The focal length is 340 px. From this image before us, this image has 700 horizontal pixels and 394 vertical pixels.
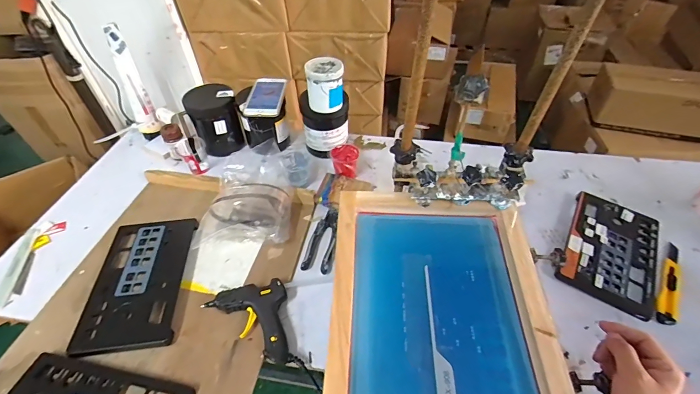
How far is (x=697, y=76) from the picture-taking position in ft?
4.21

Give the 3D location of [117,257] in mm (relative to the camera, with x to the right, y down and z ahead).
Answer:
(-440, 115, 645)

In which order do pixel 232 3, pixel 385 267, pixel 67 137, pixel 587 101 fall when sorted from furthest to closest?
pixel 67 137 → pixel 587 101 → pixel 232 3 → pixel 385 267

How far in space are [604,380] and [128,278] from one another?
77.1 cm

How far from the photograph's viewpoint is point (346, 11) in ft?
3.89

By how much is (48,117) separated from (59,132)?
0.07 m

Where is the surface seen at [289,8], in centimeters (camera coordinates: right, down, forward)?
(-21.2, -66.3, 119.3)

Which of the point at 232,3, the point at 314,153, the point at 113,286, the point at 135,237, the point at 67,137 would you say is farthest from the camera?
the point at 67,137

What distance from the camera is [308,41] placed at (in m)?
1.27

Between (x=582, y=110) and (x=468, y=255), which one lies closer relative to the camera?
(x=468, y=255)

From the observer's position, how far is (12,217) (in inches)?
59.01

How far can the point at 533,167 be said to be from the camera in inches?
32.06

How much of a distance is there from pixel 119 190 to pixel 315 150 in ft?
1.53

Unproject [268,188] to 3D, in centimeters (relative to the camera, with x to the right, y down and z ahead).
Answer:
(-17.1, -1.7, 71.0)

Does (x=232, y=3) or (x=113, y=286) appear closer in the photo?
(x=113, y=286)

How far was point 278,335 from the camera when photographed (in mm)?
536

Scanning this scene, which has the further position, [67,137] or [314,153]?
[67,137]

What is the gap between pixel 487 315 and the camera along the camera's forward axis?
48.9 centimetres

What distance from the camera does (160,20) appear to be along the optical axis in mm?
1201

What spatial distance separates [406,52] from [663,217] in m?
1.29

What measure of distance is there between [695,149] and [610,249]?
1106 millimetres

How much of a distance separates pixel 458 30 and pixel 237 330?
8.898 ft

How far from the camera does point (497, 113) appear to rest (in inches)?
56.63
